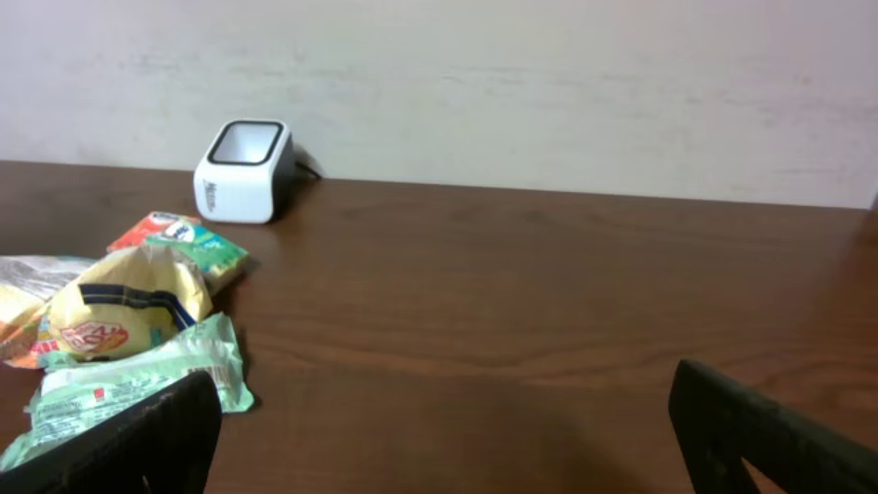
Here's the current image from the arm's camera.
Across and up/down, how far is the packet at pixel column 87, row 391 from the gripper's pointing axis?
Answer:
left: 0.209m / down: 0.118m
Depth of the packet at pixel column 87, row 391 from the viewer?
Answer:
0.264m
